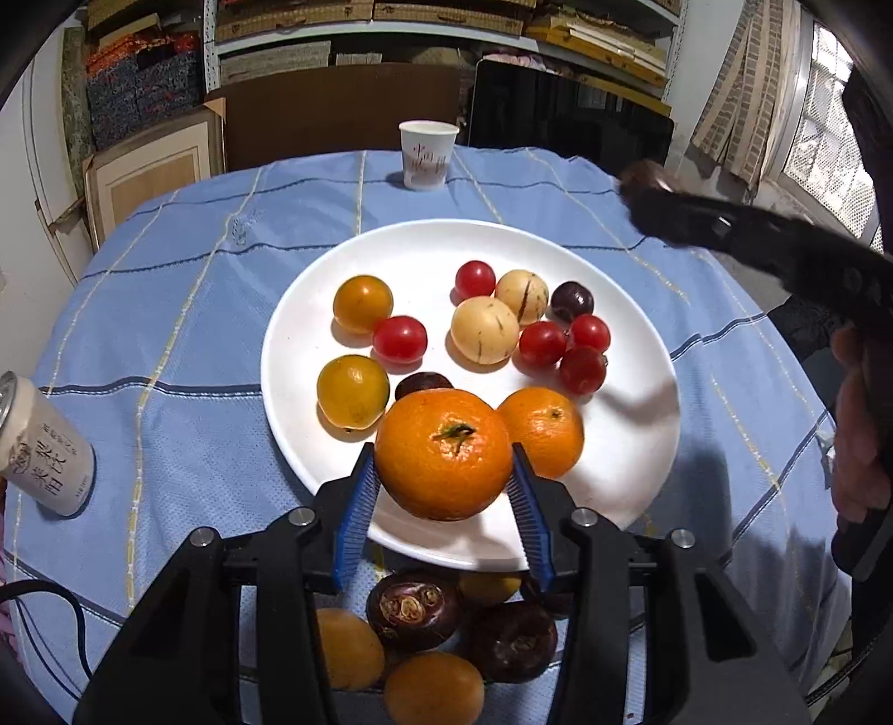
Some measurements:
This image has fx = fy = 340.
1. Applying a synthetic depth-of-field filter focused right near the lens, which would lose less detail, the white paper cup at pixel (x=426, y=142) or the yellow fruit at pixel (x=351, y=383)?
the yellow fruit
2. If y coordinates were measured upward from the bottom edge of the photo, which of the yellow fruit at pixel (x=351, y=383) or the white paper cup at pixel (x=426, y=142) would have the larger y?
the white paper cup
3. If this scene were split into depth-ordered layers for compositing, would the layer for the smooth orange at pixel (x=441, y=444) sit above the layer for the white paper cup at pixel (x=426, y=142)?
yes
